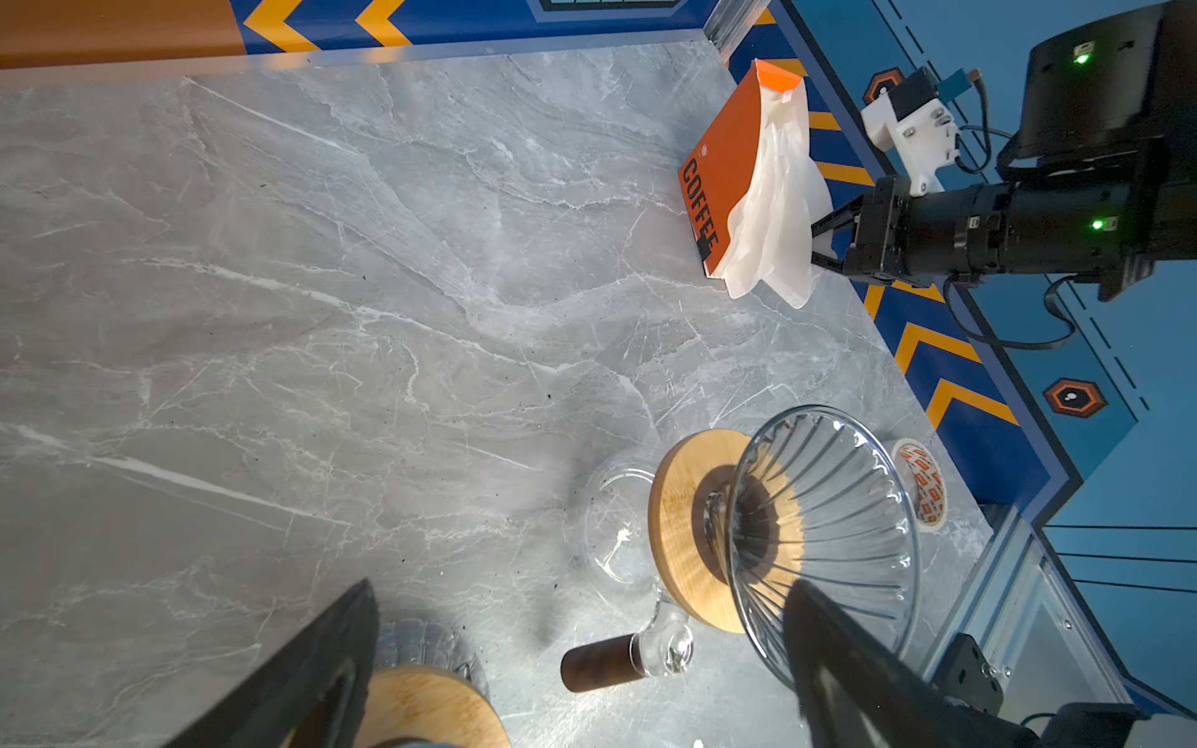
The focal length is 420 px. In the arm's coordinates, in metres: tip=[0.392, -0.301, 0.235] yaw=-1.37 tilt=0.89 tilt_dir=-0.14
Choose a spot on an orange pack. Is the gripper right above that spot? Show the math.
Orange pack: pixel (719, 169)
Where the gripper would land: (455, 558)
Error right in the image ≈ 0.207 m
Error up in the image ≈ 0.324 m
Image right, in the arm's axes = (cos(yaw), sin(yaw)) = (cos(-1.37), sin(-1.37)) = (0.199, -0.980)
Image up, in the arm's axes = (-sin(yaw), cos(yaw)) = (0.980, 0.199)
Move = error right × image right + error up × image up = 0.207 × (0.199, -0.980) + 0.324 × (0.980, 0.199) = (0.359, -0.138) m
New position = tip + move = (0.392, -0.301) + (0.359, -0.138) = (0.751, -0.439) m
Distance to move = √(0.359² + (-0.138)²) = 0.385 m
Lined up (within 0.02 m)? 0.385 ≥ 0.02, so no
